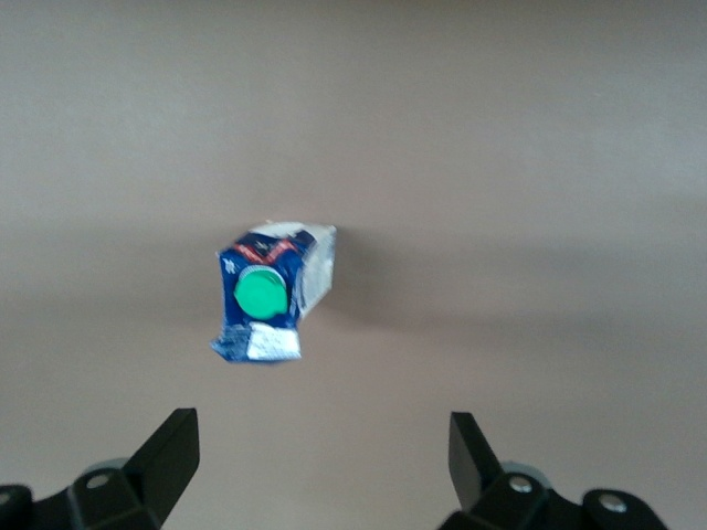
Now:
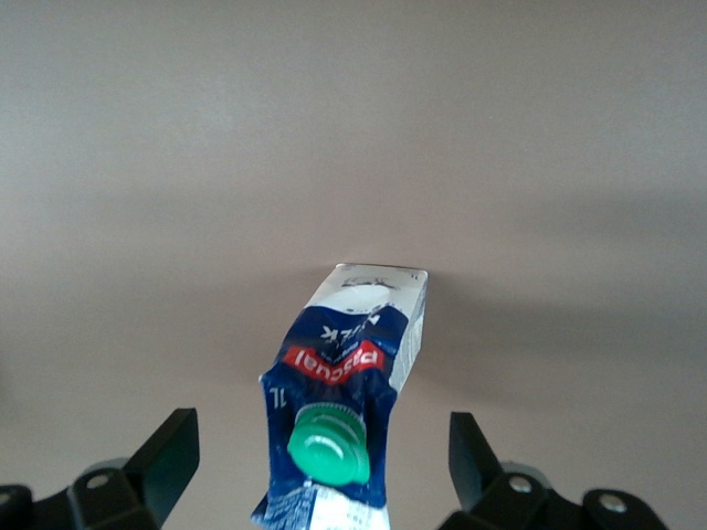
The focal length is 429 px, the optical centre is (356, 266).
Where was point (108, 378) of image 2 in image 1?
[66, 326]
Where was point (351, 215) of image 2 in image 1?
[279, 184]
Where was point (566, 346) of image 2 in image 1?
[435, 281]
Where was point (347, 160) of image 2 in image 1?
[276, 143]
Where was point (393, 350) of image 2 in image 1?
[305, 250]
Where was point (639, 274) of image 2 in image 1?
[479, 228]
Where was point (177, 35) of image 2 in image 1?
[145, 42]
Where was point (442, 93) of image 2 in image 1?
[345, 97]
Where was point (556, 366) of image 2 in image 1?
[429, 297]
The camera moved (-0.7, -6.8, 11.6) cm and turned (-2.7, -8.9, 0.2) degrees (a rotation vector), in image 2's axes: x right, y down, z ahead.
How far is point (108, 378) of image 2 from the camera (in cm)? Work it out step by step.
Match in image 1: (66, 326)
Lens distortion: small
Without the rotation = (66, 326) rotated by (2.7, 8.9, -0.2) degrees = (156, 302)
Shift in y = 302 - 378 = -76 px
Pixels from centre = 302 - 266 = 36 px
Depth = (focal length * move down - pixels from centre * move ahead) / shift = (429 * (-6.8) - 36 * 11.6) / (-76) = (-2917.2 - 417.6) / (-76) = -3334.8 / (-76) = 43.9 cm
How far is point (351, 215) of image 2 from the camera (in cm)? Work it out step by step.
Match in image 1: (279, 184)
Lens distortion: small
Without the rotation = (279, 184) rotated by (2.7, 8.9, -0.2) degrees = (346, 164)
Shift in y = 164 - 215 = -51 px
Pixels from centre = 164 - 266 = -102 px
Depth = (focal length * move down - pixels from centre * move ahead) / shift = (429 * (-6.8) - (-102) * 11.6) / (-51) = (-2917.2 - (-1183.2)) / (-51) = -1734 / (-51) = 34.0 cm
